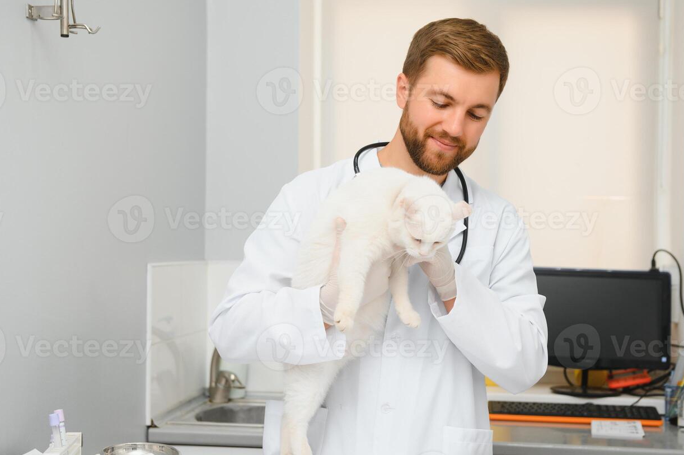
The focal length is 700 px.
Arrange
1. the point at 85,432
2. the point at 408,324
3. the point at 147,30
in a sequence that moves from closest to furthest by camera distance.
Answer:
the point at 408,324
the point at 85,432
the point at 147,30

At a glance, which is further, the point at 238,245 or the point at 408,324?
the point at 238,245

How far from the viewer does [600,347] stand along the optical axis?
281 centimetres

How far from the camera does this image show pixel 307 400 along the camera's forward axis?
1508mm

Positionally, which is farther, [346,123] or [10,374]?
[346,123]

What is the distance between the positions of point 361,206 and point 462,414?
0.57 metres

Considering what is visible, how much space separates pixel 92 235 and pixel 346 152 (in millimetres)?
1426

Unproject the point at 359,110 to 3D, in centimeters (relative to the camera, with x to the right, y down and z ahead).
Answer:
(8, -54, 323)

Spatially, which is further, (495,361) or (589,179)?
(589,179)

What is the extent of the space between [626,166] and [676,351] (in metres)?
0.82

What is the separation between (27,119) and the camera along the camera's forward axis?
172cm

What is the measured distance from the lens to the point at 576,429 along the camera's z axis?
2506mm

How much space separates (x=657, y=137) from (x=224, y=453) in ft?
7.41

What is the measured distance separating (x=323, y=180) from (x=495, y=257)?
0.46 meters

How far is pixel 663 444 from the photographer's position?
2.29 meters

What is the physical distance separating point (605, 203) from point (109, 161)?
2115mm

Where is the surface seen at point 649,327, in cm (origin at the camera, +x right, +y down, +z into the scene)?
(122, 40, 281)

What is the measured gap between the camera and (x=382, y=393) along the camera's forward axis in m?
1.57

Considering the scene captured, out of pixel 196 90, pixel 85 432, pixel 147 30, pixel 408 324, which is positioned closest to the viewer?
pixel 408 324

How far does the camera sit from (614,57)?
10.2 feet

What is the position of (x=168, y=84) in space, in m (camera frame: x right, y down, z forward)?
(-0.66, -0.55, 2.66)

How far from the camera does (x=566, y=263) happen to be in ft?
10.3

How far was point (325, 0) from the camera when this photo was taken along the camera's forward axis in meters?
3.24
